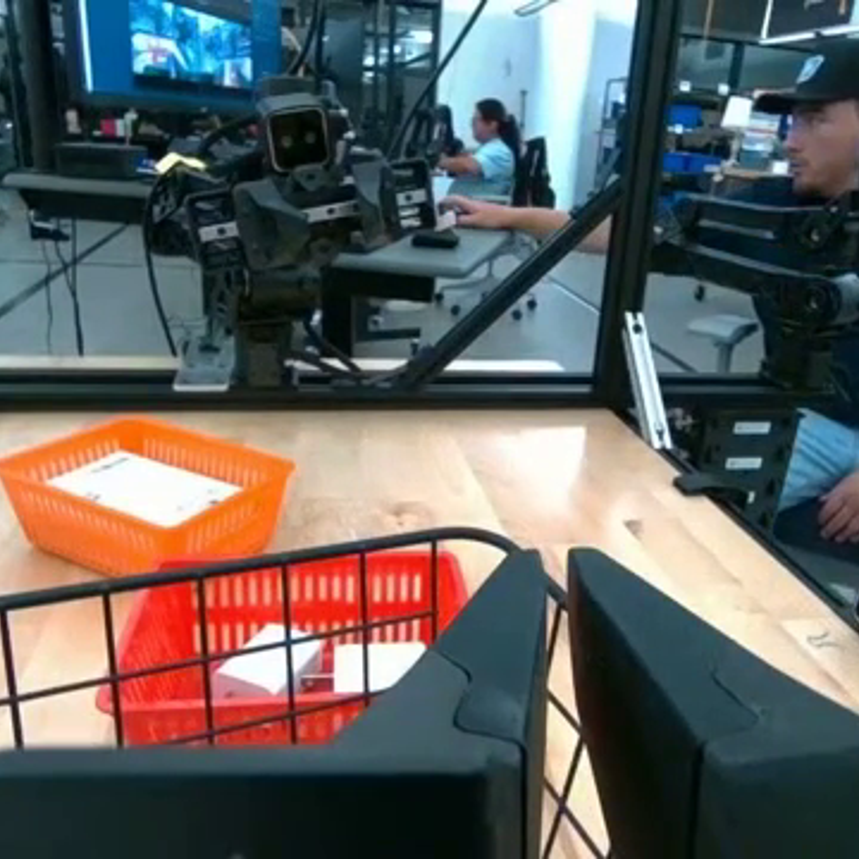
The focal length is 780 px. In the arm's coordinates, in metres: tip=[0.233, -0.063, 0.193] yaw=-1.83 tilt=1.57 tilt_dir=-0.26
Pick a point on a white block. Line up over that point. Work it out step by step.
White block: pixel (251, 676)
Going straight down, the gripper lands: below the image
Offset right in the image ≈ -0.101 m
Offset up in the image ≈ 0.197 m
Image right, in the arm's axes = (cos(yaw), sin(yaw)) = (cos(-1.83), sin(-1.83)) = (-0.256, -0.967)
Image up, in the arm's axes = (-sin(yaw), cos(yaw)) = (0.967, -0.256)
Move = offset right × image right + offset up × image up = -0.101 × (-0.256, -0.967) + 0.197 × (0.967, -0.256) = (0.216, 0.047) m
New position = tip + move = (0.233, -0.063) + (0.216, 0.047) = (0.449, -0.016) m
Distance to move = √(0.216² + 0.047²) = 0.221 m
Lined up to begin with (within 0.02 m)? 0.221 ≥ 0.02, so no
